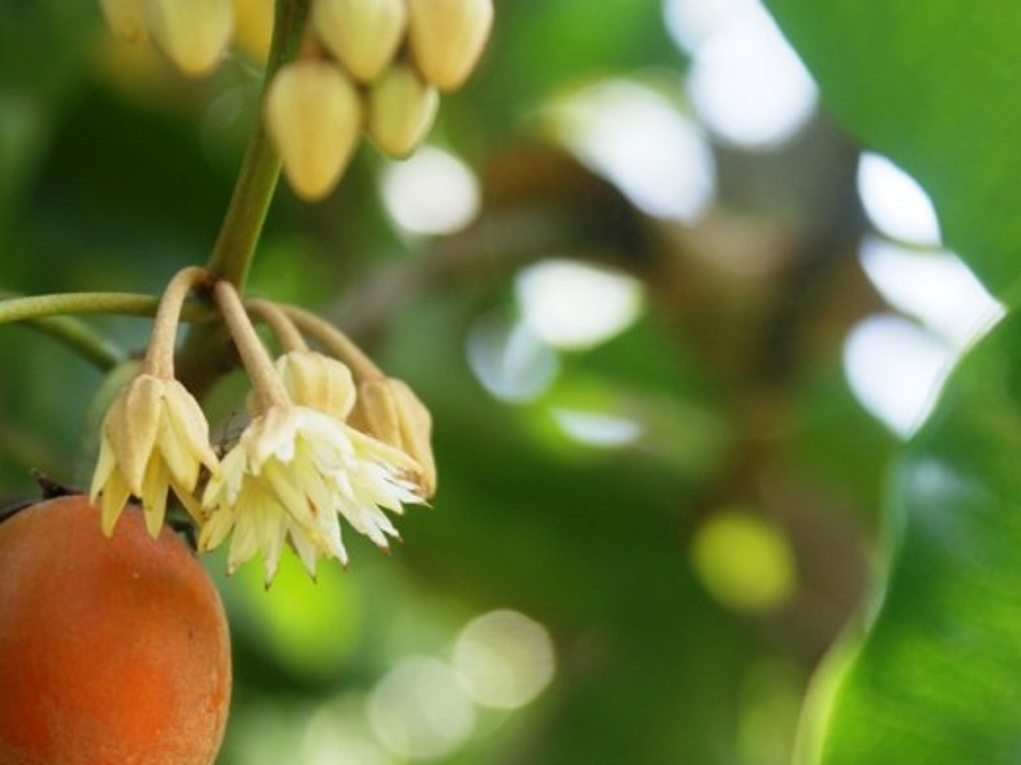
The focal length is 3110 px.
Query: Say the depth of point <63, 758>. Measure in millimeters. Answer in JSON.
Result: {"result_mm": 210}
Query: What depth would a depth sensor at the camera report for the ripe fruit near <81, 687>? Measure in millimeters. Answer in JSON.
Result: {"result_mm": 210}
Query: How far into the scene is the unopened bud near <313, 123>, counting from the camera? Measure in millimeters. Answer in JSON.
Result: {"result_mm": 213}
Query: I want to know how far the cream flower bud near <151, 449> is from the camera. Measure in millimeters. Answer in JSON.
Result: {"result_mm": 211}
